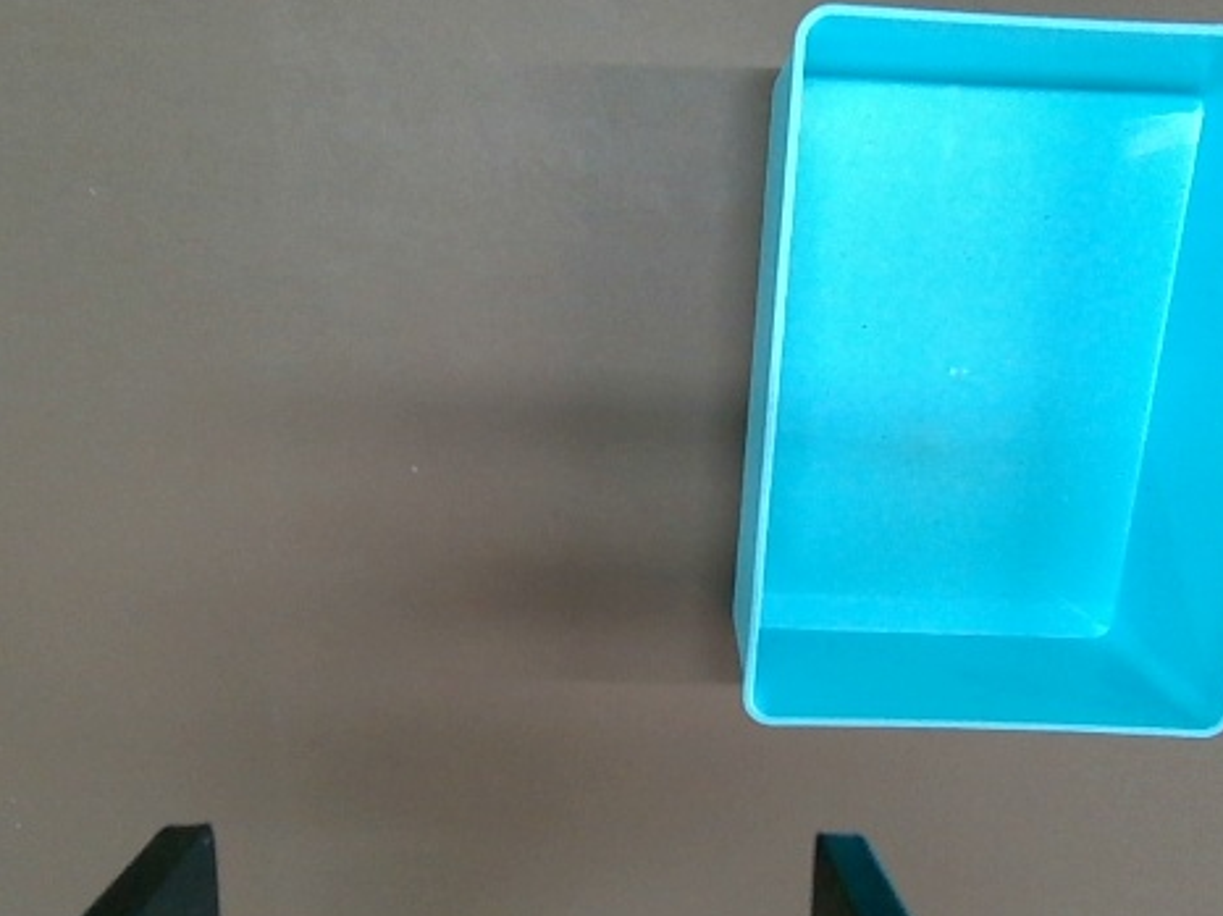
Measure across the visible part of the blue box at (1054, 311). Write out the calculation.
Physical size: about 32.2 cm
Opposite edges: (1024, 728), (1076, 21)
Size in pixels = sqrt((1076 - 1024)^2 + (728 - 21)^2) = 709 px
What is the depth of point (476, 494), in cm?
56.5
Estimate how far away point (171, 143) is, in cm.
51.9
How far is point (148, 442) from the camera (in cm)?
55.5
